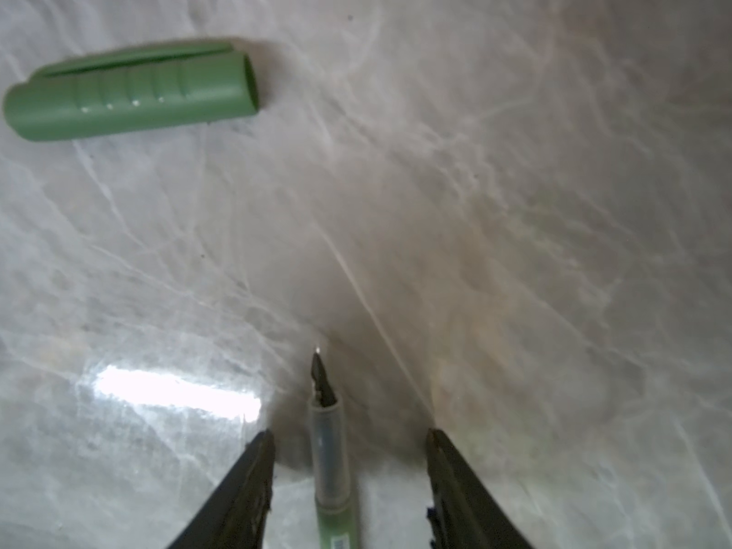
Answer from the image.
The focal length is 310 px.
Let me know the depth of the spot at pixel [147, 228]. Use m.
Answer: 0.083 meters.
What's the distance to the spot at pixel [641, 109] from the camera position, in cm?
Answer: 8.9 centimeters.
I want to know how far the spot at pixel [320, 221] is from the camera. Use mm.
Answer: 86 millimeters.
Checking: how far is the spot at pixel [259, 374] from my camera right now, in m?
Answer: 0.092 meters.
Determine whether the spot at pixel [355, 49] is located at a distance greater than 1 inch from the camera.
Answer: Yes.
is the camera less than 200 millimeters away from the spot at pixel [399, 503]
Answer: Yes.
